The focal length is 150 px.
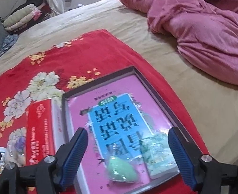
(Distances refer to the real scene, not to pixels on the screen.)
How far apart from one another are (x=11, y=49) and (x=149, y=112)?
139.5 cm

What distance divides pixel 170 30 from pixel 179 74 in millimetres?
202

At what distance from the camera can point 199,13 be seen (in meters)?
0.377

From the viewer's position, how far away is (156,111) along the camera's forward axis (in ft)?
1.050

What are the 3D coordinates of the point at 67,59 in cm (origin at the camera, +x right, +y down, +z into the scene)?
(-21.9, -15.4, 57.8)

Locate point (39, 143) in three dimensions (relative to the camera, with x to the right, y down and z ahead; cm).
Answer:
(-14.7, 8.7, 22.9)

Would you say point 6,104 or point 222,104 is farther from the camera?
point 6,104

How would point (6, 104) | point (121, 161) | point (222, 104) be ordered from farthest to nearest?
point (6, 104)
point (222, 104)
point (121, 161)

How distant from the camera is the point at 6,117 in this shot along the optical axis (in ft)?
1.384

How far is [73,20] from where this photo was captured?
109.4 cm

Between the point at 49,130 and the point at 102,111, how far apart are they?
14.2cm

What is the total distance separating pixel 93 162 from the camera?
0.888 ft

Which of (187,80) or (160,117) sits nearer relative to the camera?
(160,117)

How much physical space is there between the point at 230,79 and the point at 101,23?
807 mm

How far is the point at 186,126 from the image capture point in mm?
275

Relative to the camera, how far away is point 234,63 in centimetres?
29.2

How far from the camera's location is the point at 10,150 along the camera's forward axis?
0.282 meters

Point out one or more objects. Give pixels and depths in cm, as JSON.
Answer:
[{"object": "shallow grey tray", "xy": [160, 104], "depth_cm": 31.7}, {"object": "tan bed", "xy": [213, 105], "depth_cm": 30.0}, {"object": "pale green tissue pack", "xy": [157, 154], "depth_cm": 22.6}, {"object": "crumpled pink quilt", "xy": [225, 29], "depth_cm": 30.9}]
